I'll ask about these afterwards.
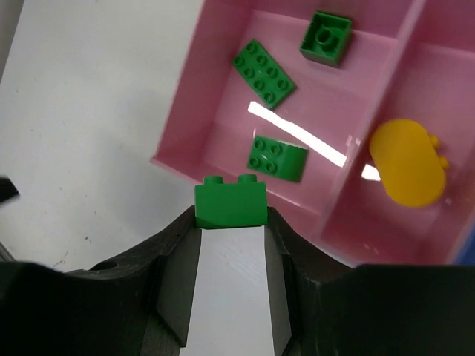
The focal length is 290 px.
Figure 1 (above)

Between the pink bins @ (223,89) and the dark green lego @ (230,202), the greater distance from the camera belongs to the pink bins.
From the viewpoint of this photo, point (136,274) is 6.5 cm away.
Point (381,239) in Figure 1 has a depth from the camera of 23.8 cm.
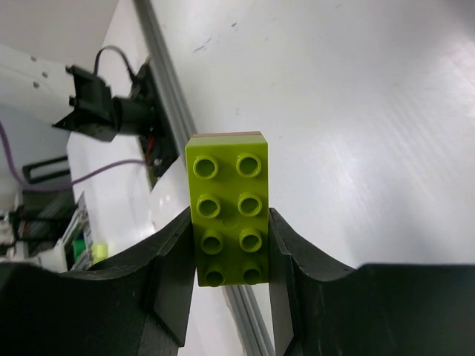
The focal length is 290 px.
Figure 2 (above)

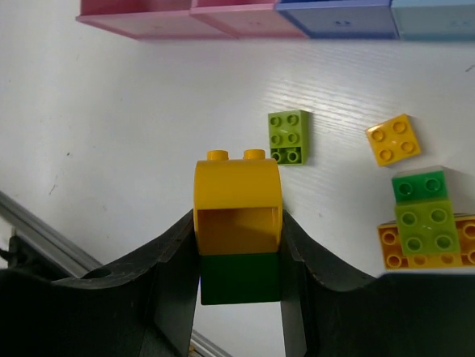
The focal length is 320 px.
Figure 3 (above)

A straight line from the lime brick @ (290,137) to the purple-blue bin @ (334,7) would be 11.0 cm long.
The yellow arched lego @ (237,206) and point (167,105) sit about 28.3 cm from each other.
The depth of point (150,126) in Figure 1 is 34.1 cm.
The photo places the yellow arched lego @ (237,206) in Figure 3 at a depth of 11.5 cm.
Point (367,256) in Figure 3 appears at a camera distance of 26.9 cm.
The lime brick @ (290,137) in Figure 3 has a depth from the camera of 27.6 cm.
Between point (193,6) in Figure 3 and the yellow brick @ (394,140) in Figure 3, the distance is 18.8 cm.
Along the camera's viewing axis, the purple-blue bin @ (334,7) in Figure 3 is 19.3 cm out.
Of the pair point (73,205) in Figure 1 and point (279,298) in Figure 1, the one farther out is point (73,205) in Figure 1.
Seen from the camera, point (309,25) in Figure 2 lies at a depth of 27.4 cm.
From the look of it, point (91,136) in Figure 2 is 41.7 cm from the camera.
